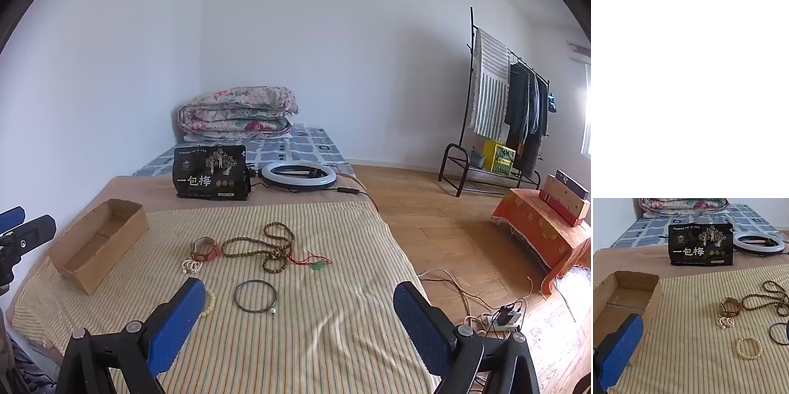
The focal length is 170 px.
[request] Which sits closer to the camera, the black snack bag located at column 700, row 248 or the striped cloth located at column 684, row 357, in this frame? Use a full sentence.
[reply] From the camera's viewpoint, the closer of the black snack bag located at column 700, row 248 and the striped cloth located at column 684, row 357 is the striped cloth.
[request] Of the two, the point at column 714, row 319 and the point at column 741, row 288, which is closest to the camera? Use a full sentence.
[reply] Comparing how far the point at column 714, row 319 and the point at column 741, row 288 are from the camera, the nearer is the point at column 714, row 319.
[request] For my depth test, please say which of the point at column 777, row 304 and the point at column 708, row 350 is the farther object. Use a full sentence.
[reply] Seen from the camera, of the point at column 777, row 304 and the point at column 708, row 350 the further one is the point at column 777, row 304.
